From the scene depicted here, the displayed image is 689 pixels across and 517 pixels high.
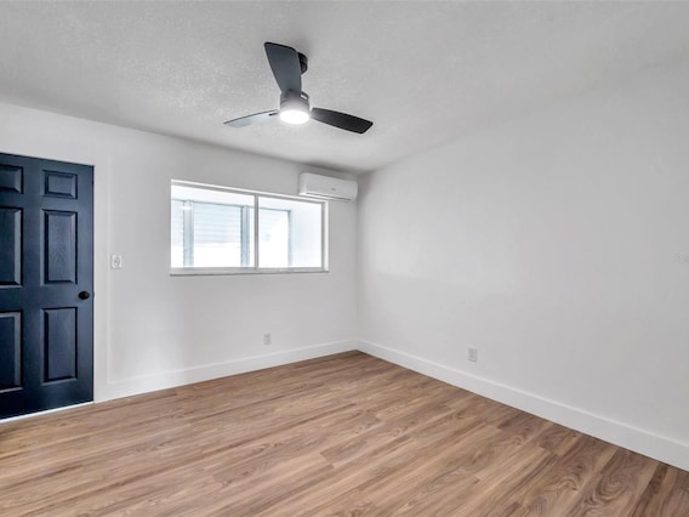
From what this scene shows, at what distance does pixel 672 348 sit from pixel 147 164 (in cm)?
423

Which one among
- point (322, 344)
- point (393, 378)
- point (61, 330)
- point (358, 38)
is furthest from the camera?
point (322, 344)

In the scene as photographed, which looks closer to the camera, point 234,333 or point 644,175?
point 644,175

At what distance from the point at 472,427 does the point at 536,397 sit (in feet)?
2.12

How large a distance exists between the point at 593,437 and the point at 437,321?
4.89 ft

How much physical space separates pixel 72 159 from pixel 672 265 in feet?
14.5

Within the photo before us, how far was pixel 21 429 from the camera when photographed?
2.29 m

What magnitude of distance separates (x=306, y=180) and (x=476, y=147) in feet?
6.07

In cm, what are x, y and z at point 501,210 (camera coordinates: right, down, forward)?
(138, -43, 296)

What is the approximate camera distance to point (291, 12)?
1.59 meters

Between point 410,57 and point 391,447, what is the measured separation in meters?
2.47

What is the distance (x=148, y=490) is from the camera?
5.62 ft

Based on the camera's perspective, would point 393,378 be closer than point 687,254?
No

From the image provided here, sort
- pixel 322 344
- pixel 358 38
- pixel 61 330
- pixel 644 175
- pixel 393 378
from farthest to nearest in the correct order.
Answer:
1. pixel 322 344
2. pixel 393 378
3. pixel 61 330
4. pixel 644 175
5. pixel 358 38

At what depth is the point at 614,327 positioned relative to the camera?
7.65 ft

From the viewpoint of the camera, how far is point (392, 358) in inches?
156

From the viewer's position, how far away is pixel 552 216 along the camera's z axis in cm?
263

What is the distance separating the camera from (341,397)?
2.95 m

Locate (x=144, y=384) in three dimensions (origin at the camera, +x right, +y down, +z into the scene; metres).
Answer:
(-1.86, 1.16, 2.94)

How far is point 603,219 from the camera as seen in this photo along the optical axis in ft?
7.77

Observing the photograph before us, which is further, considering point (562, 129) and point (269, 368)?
point (269, 368)

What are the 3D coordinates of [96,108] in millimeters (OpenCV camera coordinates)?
(-1961, -1182, 2482)

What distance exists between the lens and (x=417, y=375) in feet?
11.6
